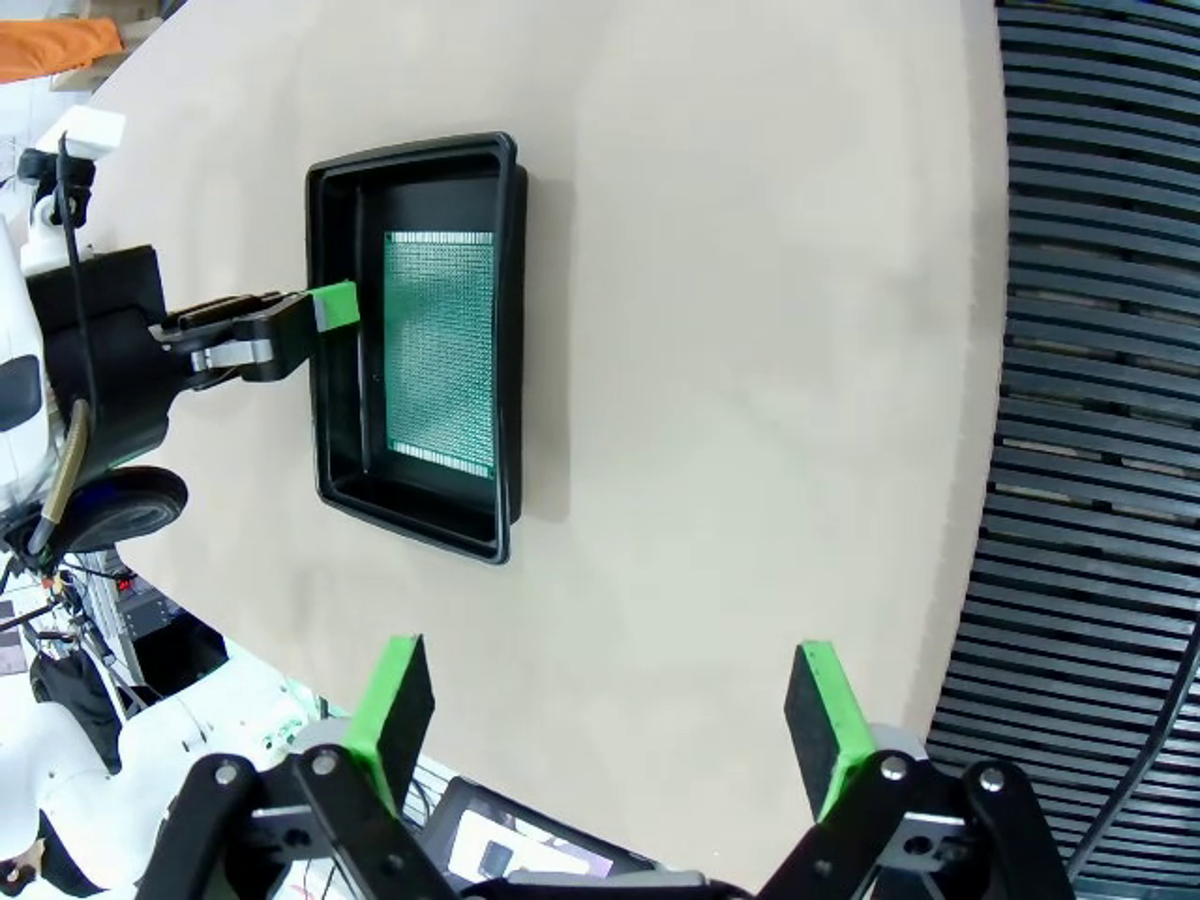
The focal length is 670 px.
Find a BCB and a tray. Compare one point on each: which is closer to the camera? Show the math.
BCB: pixel (441, 347), depth ≈ 32.5 cm
Tray: pixel (417, 165), depth ≈ 28.4 cm
Compare the depths: 28.4 < 32.5
Closer to the camera: tray
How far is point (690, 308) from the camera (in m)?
0.25
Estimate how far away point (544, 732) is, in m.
0.36
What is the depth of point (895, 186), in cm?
20.1
